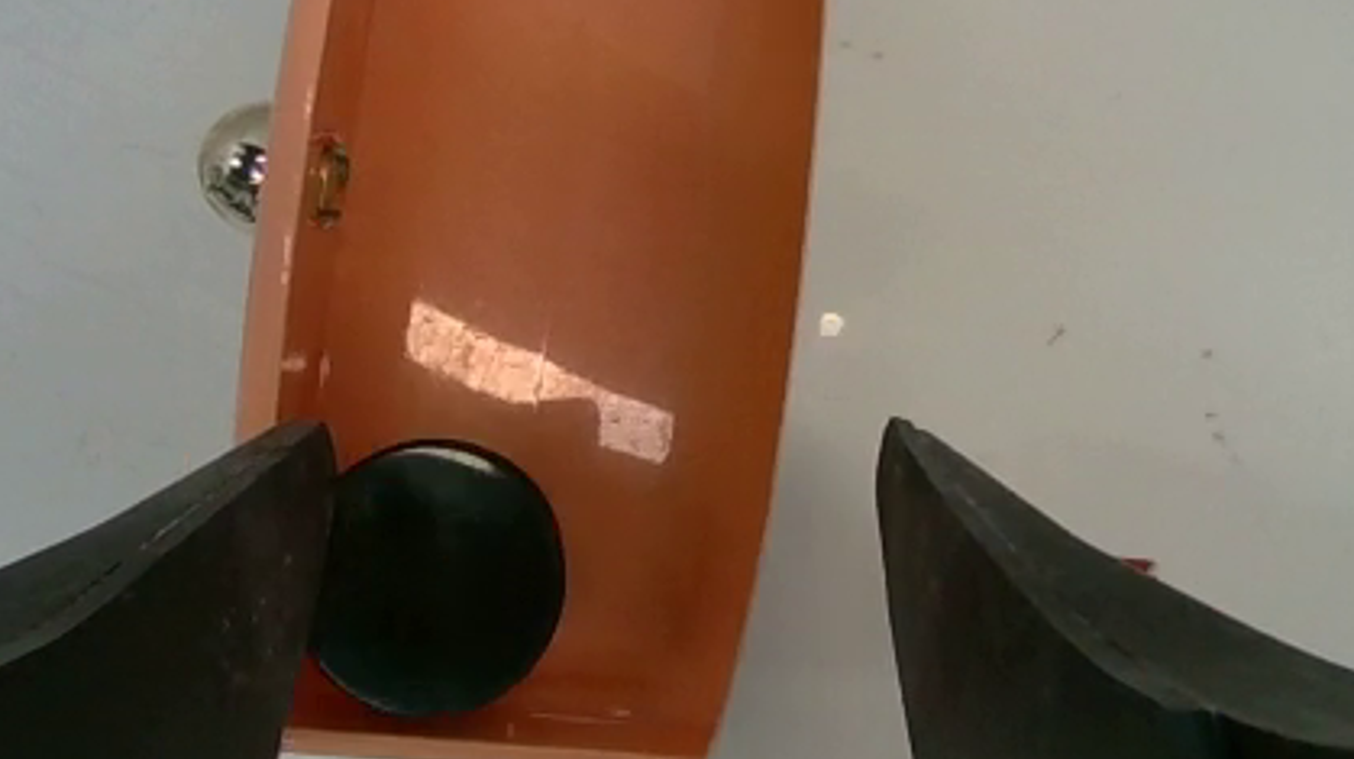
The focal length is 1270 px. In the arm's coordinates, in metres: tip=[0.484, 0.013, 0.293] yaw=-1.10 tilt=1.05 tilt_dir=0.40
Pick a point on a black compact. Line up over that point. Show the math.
Black compact: at (457, 576)
Where the gripper would land: (567, 475)
Gap right in the image: about -0.018 m
Gap up in the image: about -0.017 m
Image right, in the arm's axes = (cos(yaw), sin(yaw)) = (cos(-1.10), sin(-1.10)) = (0.454, -0.891)
Image up, in the arm's axes = (-sin(yaw), cos(yaw)) = (0.891, 0.454)
Move = gap right * image right + gap up * image up = -0.018 * (0.454, -0.891) + (-0.017) * (0.891, 0.454) = (-0.023, 0.008) m
Goal = tip + move = (0.484, 0.013) + (-0.023, 0.008) = (0.461, 0.021) m
Distance to move = sqrt((-0.023)^2 + 0.008^2) = 0.024 m
Already lined up (within 0.02 m)? 0.024 >= 0.02, so no
